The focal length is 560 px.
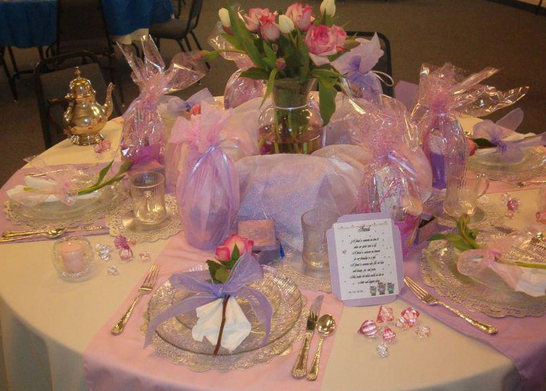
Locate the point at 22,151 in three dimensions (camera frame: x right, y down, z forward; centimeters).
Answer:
(-171, -30, 381)

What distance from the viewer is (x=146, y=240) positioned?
4.48 ft

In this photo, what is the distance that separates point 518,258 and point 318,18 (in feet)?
2.58

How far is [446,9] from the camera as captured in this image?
7601 mm

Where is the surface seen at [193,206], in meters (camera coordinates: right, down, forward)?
(-0.18, 0.03, 1.28)

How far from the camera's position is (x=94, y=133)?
6.26 ft

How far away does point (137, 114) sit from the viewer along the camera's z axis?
5.33ft

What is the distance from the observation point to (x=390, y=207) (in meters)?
1.27

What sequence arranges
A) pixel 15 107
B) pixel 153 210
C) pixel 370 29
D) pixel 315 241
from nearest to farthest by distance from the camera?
pixel 315 241 → pixel 153 210 → pixel 15 107 → pixel 370 29

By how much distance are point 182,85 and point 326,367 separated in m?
1.01

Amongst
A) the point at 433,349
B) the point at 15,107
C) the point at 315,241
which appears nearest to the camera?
the point at 433,349

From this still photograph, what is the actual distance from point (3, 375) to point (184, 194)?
725 mm

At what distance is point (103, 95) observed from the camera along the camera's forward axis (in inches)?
97.8

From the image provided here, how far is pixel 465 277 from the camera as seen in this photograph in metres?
1.20

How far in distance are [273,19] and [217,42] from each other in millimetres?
470

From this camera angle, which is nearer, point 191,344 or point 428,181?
point 191,344

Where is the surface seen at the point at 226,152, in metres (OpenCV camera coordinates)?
(-0.12, -0.11, 1.46)

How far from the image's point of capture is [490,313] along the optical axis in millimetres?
1090

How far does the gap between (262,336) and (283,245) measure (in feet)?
1.04

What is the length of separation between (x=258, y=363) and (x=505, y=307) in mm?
509

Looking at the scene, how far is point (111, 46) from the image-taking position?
14.0ft

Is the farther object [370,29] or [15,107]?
[370,29]

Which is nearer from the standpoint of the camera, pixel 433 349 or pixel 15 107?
pixel 433 349
